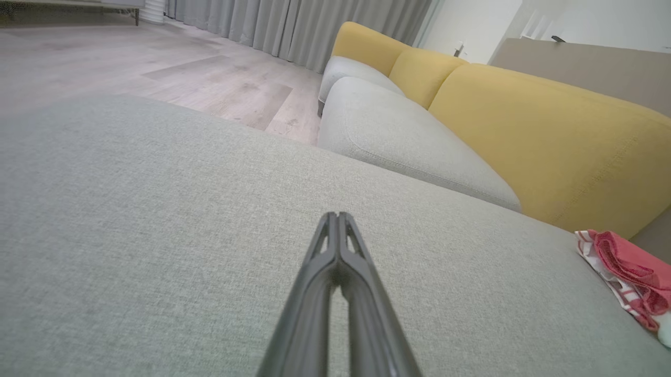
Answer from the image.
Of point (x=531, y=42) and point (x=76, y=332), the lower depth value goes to point (x=76, y=332).
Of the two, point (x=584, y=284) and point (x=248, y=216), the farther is point (x=584, y=284).
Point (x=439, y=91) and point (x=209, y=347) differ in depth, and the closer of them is point (x=209, y=347).
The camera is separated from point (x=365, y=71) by 197.9 cm.
